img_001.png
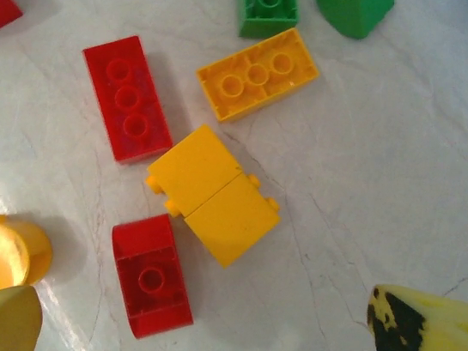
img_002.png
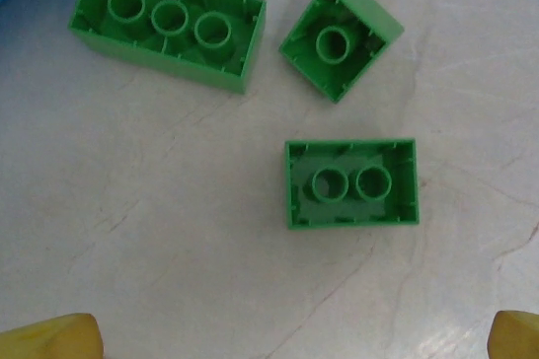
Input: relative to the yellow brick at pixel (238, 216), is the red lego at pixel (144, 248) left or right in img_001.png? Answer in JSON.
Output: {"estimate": "left"}
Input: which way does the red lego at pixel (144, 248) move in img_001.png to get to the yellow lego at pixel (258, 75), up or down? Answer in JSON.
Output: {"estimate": "up"}
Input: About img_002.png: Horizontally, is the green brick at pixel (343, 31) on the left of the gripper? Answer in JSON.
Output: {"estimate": false}
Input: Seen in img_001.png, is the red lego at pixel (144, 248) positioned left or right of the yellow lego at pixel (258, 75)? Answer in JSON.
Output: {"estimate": "left"}
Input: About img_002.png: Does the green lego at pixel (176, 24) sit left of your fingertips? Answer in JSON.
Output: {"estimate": true}
